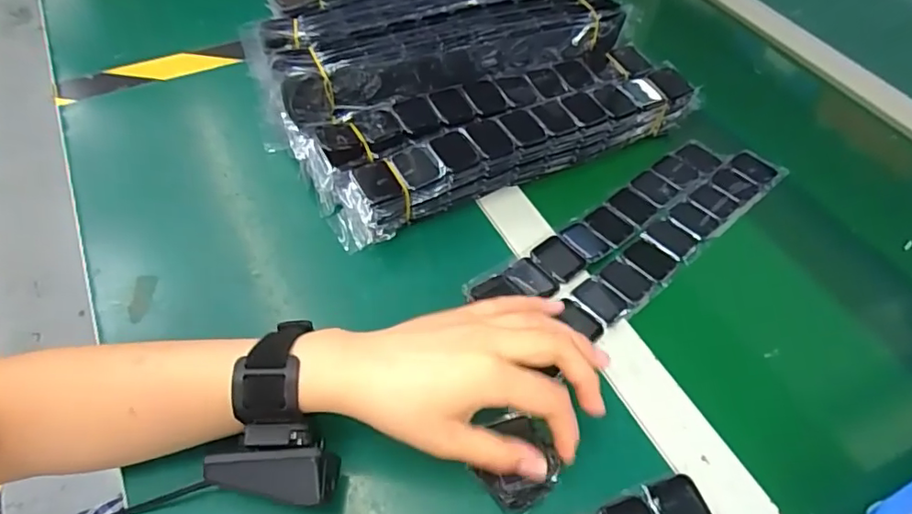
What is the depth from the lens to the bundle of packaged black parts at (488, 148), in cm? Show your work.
Edges: (320, 202), (673, 67)
Physical size across the line of sight ≈ 33.9 cm
Size in pixels = √((673 − 320)² + (202 − 67)²) = 378 px
Focal length ≈ 550 px
Depth = focal length × physical size / size in pixels = 550 × 33.9 / 378 = 49.3 cm
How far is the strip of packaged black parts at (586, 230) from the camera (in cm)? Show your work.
Edges: (474, 301), (708, 149)
Physical size across the line of sight ≈ 23.5 cm
Size in pixels = √((708 − 474)² + (301 − 149)²) = 279 px
Depth = focal length × physical size / size in pixels = 550 × 23.5 / 279 = 46.3 cm
